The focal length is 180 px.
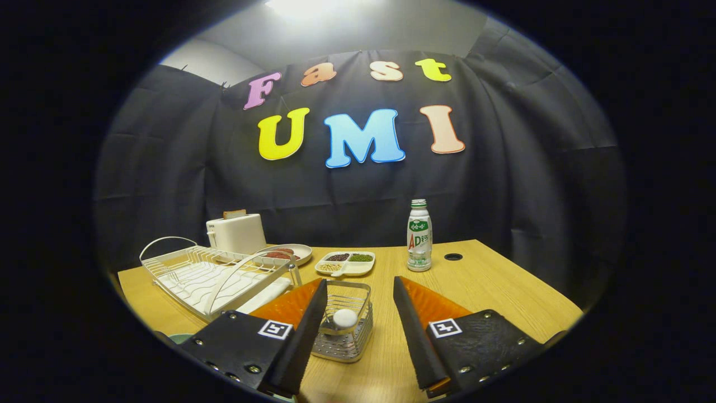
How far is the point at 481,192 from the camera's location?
2.131ft

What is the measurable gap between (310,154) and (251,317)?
2.548 feet

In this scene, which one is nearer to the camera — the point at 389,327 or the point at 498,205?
the point at 389,327

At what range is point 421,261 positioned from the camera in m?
0.383

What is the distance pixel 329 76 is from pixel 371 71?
0.225m

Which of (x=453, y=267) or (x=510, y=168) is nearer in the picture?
(x=453, y=267)

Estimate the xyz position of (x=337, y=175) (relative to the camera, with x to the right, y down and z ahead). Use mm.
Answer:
(-105, -157, 735)

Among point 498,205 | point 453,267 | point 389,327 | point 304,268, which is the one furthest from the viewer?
point 498,205

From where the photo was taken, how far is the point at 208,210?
0.798 meters

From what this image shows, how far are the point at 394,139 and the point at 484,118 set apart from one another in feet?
1.539

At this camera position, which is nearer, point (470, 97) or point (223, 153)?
point (470, 97)

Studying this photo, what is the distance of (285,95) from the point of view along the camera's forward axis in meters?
0.750

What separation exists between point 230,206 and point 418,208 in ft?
3.014

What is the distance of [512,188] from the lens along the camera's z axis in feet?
1.884

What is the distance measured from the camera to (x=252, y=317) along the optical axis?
65 mm

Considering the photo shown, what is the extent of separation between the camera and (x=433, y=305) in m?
0.092

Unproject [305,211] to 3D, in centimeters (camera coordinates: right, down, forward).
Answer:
(-24.6, 1.5, 75.8)

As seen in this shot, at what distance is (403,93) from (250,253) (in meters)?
1.000

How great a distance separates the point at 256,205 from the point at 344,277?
0.644m

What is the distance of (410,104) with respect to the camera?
0.684m

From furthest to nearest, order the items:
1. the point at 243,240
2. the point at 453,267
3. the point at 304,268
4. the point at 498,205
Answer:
the point at 498,205 → the point at 243,240 → the point at 304,268 → the point at 453,267

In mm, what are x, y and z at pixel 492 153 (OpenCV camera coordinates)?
(565, -280, 620)

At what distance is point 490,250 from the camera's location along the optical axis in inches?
17.12
